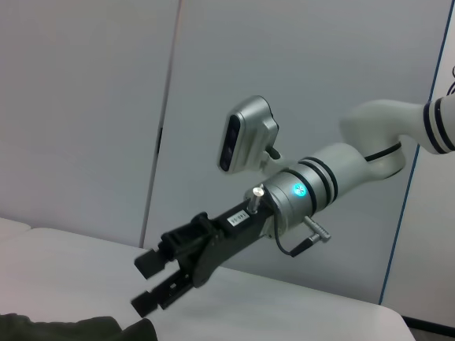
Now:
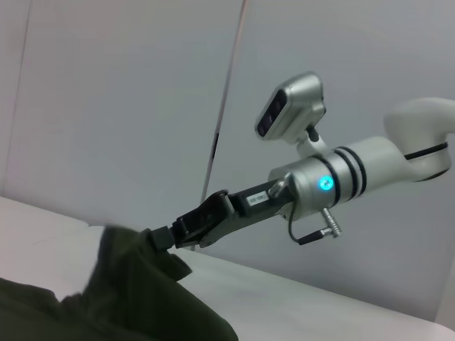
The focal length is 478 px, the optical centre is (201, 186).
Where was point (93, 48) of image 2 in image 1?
[27, 42]
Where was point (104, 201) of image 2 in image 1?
[46, 201]
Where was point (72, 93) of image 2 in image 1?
[7, 90]
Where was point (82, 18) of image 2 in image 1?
[13, 11]
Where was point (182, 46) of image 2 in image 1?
[120, 40]
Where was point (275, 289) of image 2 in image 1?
[224, 282]
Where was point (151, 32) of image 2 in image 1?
[87, 25]
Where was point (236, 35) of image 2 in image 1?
[175, 28]
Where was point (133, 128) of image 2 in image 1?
[73, 125]
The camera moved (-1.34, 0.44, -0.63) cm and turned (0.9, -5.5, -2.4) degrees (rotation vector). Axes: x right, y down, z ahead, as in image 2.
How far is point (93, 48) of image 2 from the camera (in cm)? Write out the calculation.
In image 1: (27, 42)
Lens distortion: small
With the camera's turn undone = (27, 42) rotated by (-0.9, 5.5, 2.4) degrees = (84, 48)
Parallax in x = 84 - 93 = -9 px, too small to triangulate
Depth by eye ≈ 84.0 cm
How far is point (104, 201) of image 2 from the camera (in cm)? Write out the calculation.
In image 1: (46, 201)
Lens distortion: small
With the camera's turn undone = (46, 201) rotated by (-0.9, 5.5, 2.4) degrees = (95, 203)
Parallax in x = 95 - 104 = -9 px, too small to triangulate
Depth by eye ≈ 86.0 cm
